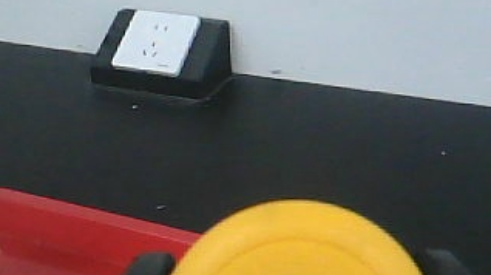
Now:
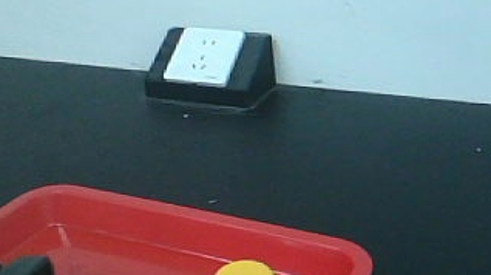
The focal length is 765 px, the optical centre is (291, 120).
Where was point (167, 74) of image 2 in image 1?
[115, 61]
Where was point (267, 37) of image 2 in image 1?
[224, 24]
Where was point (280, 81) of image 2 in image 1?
[236, 70]
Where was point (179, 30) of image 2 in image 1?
[130, 12]
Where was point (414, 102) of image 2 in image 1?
[377, 98]
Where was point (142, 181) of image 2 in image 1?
[84, 182]
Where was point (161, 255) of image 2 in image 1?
[101, 271]
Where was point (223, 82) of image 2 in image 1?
[175, 71]
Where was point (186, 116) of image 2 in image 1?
[134, 107]
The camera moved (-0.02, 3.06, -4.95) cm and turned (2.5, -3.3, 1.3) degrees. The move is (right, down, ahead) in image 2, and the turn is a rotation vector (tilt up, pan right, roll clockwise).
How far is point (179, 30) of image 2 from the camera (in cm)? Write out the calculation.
Same point in image 1: (130, 12)
Lens distortion: small
Without the rotation = (130, 12) rotated by (-2.5, 3.3, -1.3) degrees = (174, 50)
Shift in y = 50 - 30 = 20 px
Pixels from centre = 50 - 120 = -70 px
Depth = (focal length * move down - pixels from centre * move ahead) / shift = (765 * 3.06 - (-70) * (-4.95)) / 20 = (2340.9 - 346.5) / 20 = 1994.4 / 20 = 99.7 cm
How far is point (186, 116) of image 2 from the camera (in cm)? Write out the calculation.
Same point in image 1: (134, 107)
Lens distortion: small
Without the rotation = (134, 107) rotated by (-2.5, 3.3, -1.3) degrees = (180, 143)
Shift in y = 143 - 116 = 27 px
Pixels from centre = 143 - 120 = 23 px
Depth = (focal length * move down - pixels from centre * move ahead) / shift = (765 * 3.06 - 23 * (-4.95)) / 27 = (2340.9 - (-113.85)) / 27 = 2454.75 / 27 = 90.9 cm
